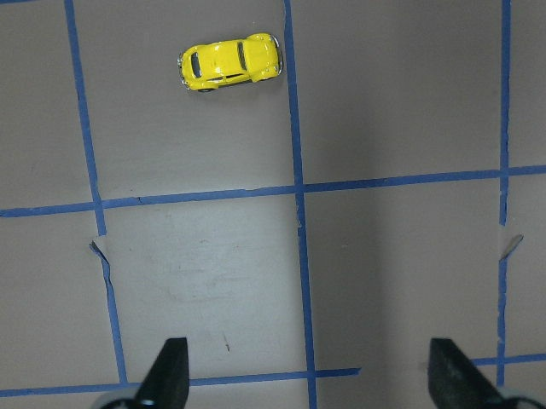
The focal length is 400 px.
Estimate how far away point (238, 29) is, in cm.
44.5
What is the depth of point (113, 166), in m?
0.468
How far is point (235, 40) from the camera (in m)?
0.420
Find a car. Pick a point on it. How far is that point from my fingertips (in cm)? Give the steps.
Where the fingertips would meet: at (306, 347), depth ~ 16.0 cm
Car: at (209, 67), depth ~ 41.7 cm
Ahead = object depth - fingertip depth = 41.7 - 16.0 = 25.7 cm
Right of the fingertips ~ -8.2 cm
Down from the fingertips ~ -20.3 cm
Total distance = sqrt(ahead**2 + right**2 + down**2) = sqrt(25.7**2 + (-8.2)**2 + (-20.3)**2) = 33.8 cm
